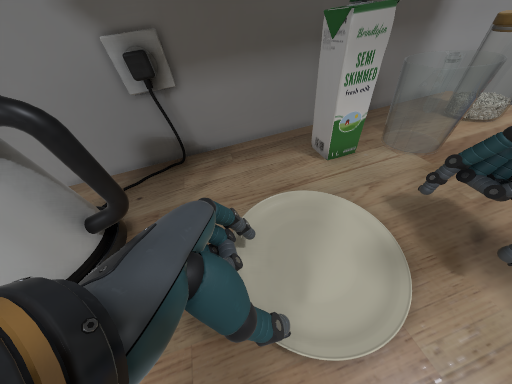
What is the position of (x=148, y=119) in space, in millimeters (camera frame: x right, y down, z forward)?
(-221, -149, 381)

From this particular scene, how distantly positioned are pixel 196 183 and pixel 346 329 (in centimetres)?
31.8

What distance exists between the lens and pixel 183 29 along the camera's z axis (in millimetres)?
311

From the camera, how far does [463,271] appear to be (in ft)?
0.66

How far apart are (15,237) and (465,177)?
0.47m

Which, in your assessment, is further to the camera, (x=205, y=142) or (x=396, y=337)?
(x=205, y=142)

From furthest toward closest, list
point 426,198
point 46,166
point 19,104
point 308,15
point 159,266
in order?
point 46,166, point 308,15, point 426,198, point 19,104, point 159,266

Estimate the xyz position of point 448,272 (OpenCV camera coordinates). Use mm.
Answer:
(210, 88, 202)

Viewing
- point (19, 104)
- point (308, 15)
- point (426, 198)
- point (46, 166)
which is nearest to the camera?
point (19, 104)

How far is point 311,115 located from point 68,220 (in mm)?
507

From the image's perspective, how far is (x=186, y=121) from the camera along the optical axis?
404 millimetres

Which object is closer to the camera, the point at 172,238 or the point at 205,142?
the point at 172,238

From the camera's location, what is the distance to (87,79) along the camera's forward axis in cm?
31.6

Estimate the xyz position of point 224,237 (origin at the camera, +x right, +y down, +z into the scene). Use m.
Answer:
(-0.030, 0.043, 0.173)

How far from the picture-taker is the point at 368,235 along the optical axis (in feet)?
0.76

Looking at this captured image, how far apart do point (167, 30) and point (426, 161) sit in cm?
50.5

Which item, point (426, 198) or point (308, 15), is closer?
point (426, 198)

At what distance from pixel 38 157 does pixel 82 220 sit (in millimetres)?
274

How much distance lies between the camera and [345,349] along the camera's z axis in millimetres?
153

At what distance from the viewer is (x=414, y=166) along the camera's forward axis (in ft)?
1.09

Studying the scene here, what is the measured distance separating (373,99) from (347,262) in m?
0.49

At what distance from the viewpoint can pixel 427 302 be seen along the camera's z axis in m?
0.18

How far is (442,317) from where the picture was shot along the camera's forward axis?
175mm
